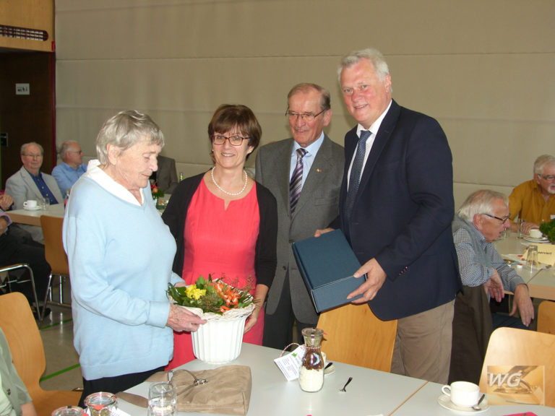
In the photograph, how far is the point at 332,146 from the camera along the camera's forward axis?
3.18m

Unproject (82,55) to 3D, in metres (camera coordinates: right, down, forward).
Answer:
(-3.49, -2.72, 9.79)

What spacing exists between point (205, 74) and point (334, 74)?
223 centimetres

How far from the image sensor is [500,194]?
398cm

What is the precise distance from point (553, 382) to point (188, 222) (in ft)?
5.79

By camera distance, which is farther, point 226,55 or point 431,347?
point 226,55

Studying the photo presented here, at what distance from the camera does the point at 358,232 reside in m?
2.47

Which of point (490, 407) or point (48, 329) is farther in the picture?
point (48, 329)

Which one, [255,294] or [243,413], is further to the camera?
[255,294]

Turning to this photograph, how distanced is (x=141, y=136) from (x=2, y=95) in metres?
9.39

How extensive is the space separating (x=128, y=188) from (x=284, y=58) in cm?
626

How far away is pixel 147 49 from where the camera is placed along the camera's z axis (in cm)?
914

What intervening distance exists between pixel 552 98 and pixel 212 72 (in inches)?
190

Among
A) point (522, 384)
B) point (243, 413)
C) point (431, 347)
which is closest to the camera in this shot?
point (243, 413)

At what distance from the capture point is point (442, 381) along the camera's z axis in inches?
99.7

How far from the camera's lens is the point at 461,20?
668 centimetres

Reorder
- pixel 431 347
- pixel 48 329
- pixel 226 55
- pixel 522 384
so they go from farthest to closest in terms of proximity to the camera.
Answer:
pixel 226 55 → pixel 48 329 → pixel 431 347 → pixel 522 384

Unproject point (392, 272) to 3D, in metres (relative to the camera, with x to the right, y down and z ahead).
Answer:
(0.48, 0.27, 2.30)

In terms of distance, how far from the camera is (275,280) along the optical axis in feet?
10.1

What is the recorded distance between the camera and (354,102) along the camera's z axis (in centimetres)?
249

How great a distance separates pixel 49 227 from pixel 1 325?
2633 mm

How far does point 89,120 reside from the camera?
32.2 ft

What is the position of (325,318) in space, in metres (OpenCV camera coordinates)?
(0.23, 0.54, 2.64)
